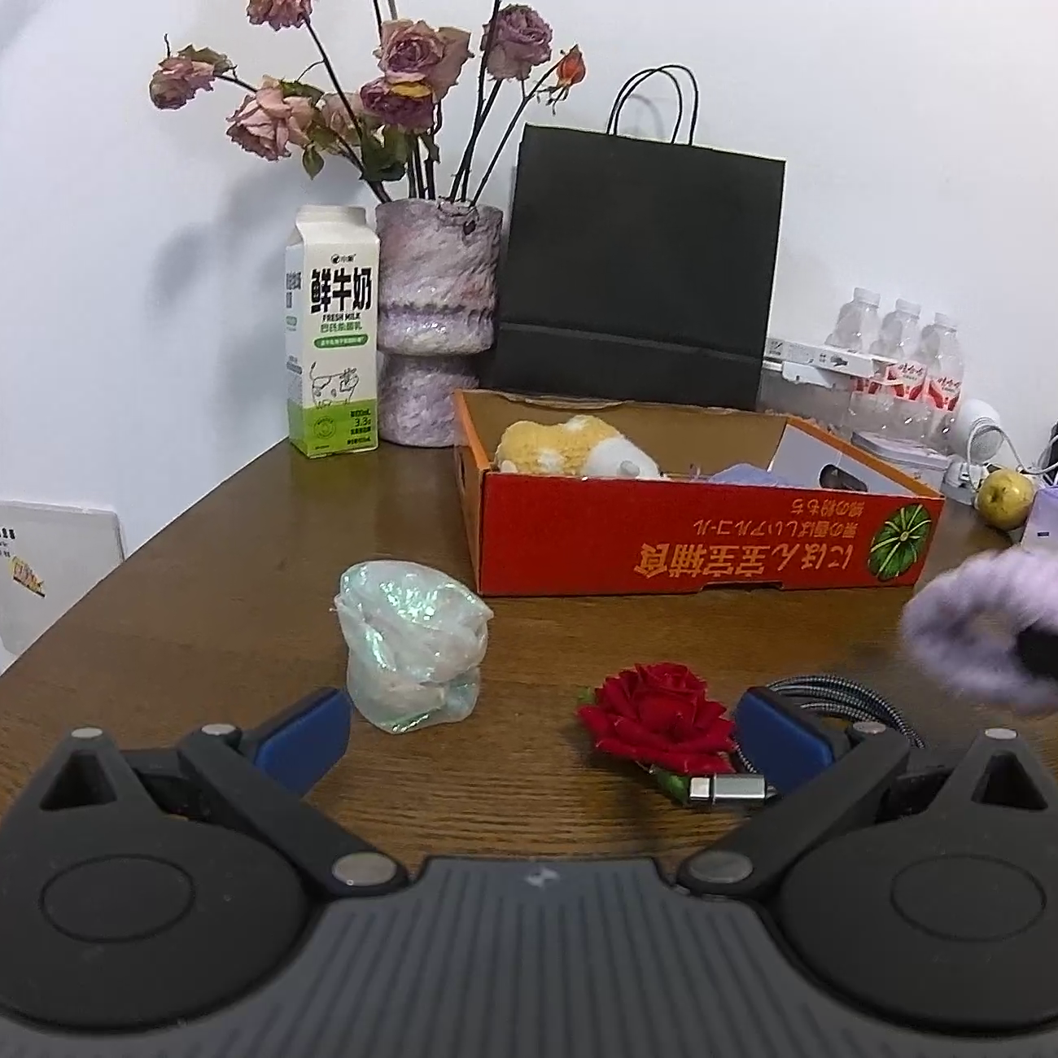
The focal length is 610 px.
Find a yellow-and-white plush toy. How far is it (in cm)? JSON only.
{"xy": [585, 446], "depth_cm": 45.7}
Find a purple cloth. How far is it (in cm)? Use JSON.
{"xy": [960, 626], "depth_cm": 20.8}
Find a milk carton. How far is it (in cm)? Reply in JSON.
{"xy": [332, 255], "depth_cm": 45.9}
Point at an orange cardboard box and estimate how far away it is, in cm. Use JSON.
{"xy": [539, 534], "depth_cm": 31.1}
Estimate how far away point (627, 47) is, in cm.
50.0
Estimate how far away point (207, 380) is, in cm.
65.9
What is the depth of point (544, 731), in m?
0.234
